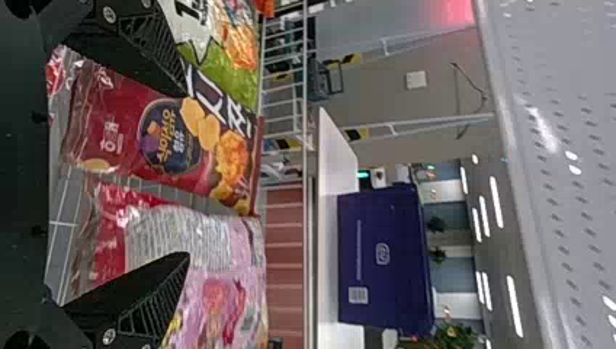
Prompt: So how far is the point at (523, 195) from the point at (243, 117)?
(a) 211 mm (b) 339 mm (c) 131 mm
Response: b

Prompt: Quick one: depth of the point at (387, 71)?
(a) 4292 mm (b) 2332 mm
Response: b

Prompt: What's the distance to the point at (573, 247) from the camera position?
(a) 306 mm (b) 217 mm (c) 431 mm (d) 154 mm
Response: a

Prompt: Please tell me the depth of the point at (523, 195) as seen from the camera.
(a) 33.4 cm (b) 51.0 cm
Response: a

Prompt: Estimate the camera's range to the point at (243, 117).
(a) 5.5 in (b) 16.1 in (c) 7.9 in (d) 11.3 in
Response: b

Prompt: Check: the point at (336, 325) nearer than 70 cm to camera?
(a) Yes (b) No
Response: b

